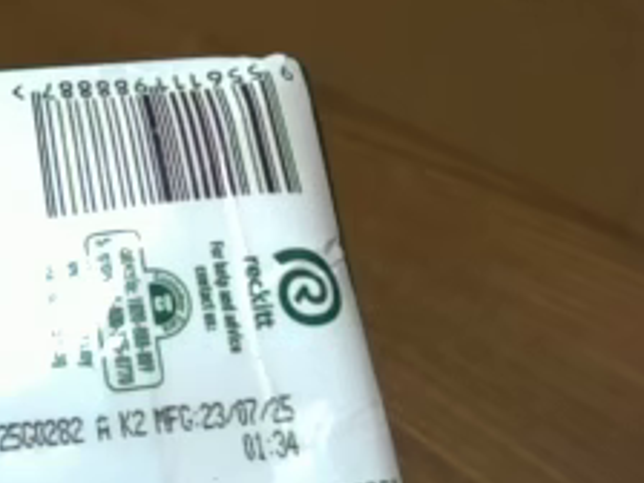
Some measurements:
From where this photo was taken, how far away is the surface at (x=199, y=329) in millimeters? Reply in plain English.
82 mm.

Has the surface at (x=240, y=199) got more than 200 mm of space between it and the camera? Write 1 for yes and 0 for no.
0

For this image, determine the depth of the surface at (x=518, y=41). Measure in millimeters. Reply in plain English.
Roughly 465 mm from the viewpoint.

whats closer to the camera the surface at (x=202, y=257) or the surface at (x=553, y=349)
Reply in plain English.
The surface at (x=202, y=257) is closest.

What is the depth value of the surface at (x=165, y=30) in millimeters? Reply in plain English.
Estimated at 655 mm.

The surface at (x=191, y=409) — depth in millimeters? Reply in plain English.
79 mm.

